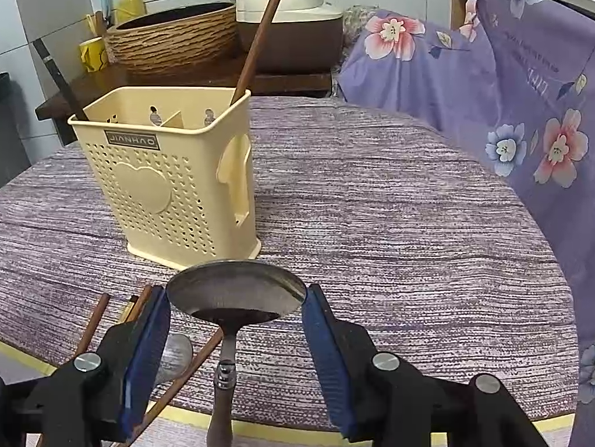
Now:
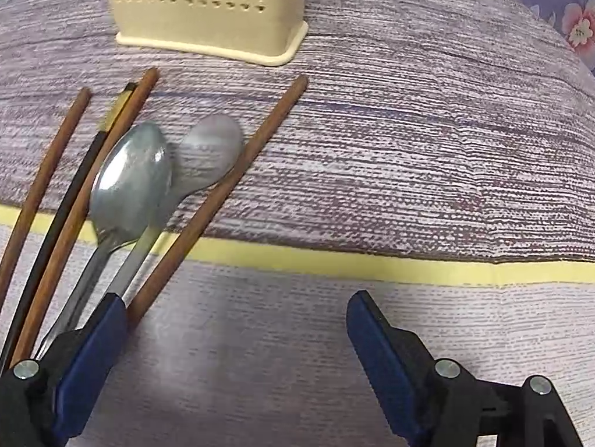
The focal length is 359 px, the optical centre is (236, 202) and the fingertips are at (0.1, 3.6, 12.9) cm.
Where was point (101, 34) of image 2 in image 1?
[117, 238]
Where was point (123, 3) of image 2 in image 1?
[129, 228]
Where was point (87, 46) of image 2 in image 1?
[107, 248]
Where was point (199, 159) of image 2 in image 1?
[169, 360]
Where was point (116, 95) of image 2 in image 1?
[125, 301]
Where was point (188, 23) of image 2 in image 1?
[171, 252]
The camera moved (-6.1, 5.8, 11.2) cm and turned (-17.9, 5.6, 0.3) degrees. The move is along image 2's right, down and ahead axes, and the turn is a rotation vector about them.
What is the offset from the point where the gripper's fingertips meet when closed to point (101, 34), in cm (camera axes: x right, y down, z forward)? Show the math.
Match in image 1: (117, 238)
Lens distortion: too large to triangulate
Estimated depth ≈ 25.1 cm
Right of the camera ≈ -10.9 cm
Down from the camera ≈ -13.5 cm
From the fingertips = (right, down, depth) - fingertips = (-10.9, -13.5, 25.1) - (0.1, 3.6, 12.9) = (-11.0, -17.1, 12.2) cm
Between the fingers? no
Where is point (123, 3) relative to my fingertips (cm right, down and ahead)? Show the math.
Match in image 1: (129, 228)
Lens distortion: too large to triangulate
Estimated depth ≈ 20.7 cm
Right of the camera ≈ -7.6 cm
Down from the camera ≈ -13.5 cm
From the fingertips = (right, down, depth) - fingertips = (-7.6, -13.5, 20.7) - (0.1, 3.6, 12.9) = (-7.7, -17.1, 7.8) cm
Between the fingers? no
